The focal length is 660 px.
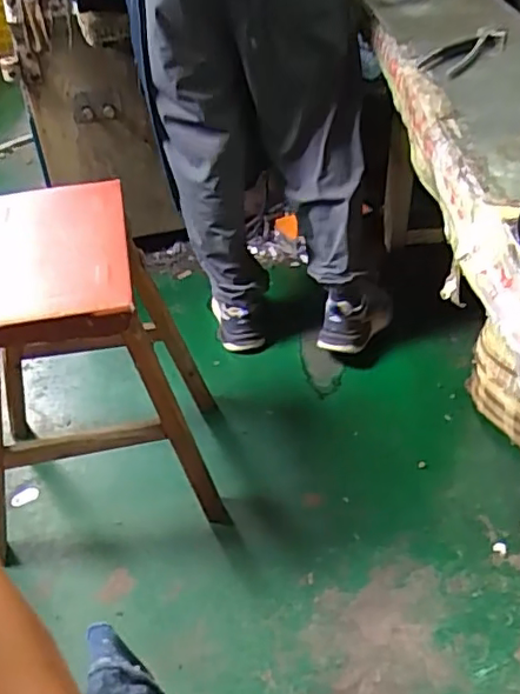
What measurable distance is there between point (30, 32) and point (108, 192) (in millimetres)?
672

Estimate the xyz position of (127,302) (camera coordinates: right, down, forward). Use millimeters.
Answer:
(-167, -56, 831)

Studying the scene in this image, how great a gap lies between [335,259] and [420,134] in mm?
606

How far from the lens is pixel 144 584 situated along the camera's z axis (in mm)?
1095

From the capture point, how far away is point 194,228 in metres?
1.456

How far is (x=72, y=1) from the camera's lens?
53.05 inches

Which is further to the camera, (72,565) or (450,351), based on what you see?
(450,351)

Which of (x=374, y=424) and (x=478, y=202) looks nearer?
(x=478, y=202)

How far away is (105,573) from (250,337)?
2.018ft

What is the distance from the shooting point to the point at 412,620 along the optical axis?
1.035m

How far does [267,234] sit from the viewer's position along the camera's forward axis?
1897 millimetres

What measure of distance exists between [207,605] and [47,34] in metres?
1.282

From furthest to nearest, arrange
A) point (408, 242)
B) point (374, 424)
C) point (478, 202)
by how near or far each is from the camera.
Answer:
point (408, 242) → point (374, 424) → point (478, 202)

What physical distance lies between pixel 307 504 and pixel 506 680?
0.401 meters

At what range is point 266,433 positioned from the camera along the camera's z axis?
4.470 feet

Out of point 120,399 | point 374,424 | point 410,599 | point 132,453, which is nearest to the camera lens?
point 410,599

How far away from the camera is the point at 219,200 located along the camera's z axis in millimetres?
1350

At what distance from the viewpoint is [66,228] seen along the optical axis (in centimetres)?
102.7

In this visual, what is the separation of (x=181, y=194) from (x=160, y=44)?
310mm

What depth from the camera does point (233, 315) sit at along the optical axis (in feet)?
4.880

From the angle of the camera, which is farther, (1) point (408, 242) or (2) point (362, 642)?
(1) point (408, 242)

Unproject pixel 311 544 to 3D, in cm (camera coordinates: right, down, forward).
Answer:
(8.7, 33.4, 113.2)

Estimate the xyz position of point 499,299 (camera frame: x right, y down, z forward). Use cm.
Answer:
(20.0, -4.0, 55.9)
